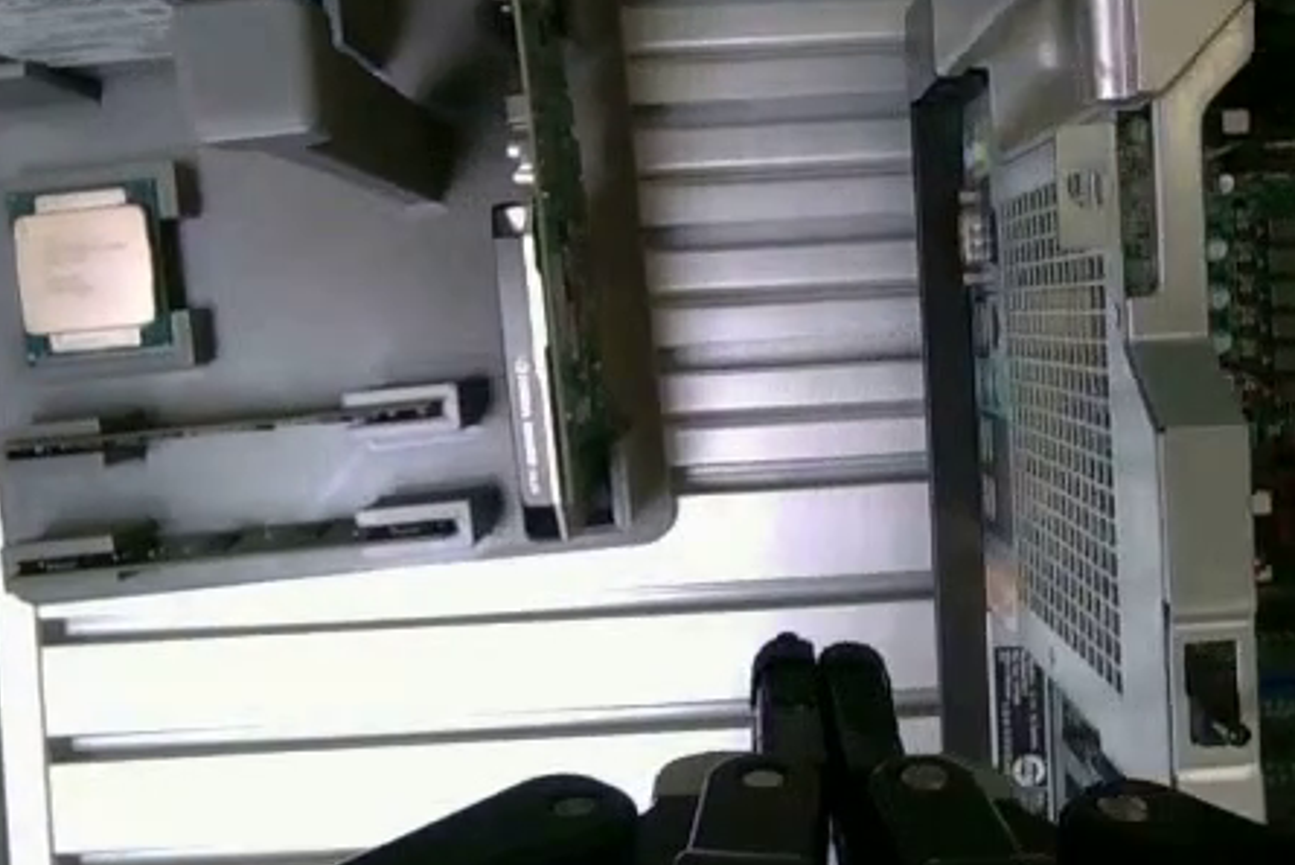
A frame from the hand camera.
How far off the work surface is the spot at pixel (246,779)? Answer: 0.0 inches.
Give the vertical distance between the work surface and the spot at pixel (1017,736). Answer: 0.6 inches.
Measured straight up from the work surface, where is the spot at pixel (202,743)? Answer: 0.0 inches.
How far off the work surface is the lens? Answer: 14.8 inches.
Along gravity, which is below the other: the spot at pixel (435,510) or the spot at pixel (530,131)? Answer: The spot at pixel (435,510).
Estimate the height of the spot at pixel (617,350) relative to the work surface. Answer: 0.7 inches.
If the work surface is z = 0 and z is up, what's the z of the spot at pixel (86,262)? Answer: 1.0 inches.
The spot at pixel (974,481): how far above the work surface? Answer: 0.7 inches.
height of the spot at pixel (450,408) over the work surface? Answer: 1.3 inches.
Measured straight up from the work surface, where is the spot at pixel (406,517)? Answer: 1.2 inches.
